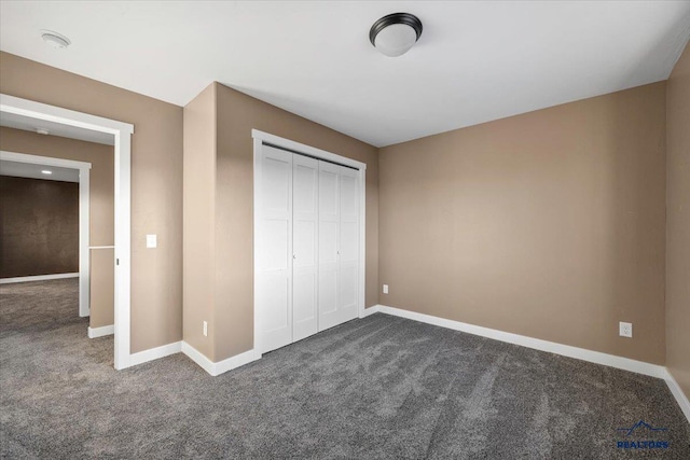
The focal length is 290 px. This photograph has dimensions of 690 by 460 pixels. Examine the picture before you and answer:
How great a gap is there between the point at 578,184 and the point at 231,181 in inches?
130

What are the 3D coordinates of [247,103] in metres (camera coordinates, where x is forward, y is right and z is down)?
(2.76, -0.93, -1.20)

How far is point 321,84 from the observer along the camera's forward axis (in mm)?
2566

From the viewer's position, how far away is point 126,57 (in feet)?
7.11

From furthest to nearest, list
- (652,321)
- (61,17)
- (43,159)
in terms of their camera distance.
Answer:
1. (43,159)
2. (652,321)
3. (61,17)

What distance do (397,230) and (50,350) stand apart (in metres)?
4.13

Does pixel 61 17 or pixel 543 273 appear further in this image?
pixel 543 273

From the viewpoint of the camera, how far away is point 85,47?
6.73 feet

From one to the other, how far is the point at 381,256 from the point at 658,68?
3.33 m

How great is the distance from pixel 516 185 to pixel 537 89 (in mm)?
974

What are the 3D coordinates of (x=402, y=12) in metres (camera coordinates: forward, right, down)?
(1.70, 0.34, -1.28)

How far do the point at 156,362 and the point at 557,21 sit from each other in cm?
407

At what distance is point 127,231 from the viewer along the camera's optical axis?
2639 millimetres

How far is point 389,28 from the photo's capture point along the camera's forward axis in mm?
1763

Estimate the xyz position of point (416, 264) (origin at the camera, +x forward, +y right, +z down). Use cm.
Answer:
(401, 99, 48)

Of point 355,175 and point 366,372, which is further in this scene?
point 355,175

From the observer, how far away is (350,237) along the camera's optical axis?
405 cm

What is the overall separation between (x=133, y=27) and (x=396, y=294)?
12.8 feet

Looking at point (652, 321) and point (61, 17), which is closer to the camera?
point (61, 17)

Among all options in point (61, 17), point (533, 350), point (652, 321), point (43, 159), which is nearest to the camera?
point (61, 17)

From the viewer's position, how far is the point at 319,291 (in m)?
3.57

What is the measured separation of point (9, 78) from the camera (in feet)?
6.93

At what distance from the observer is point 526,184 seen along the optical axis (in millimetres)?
3115
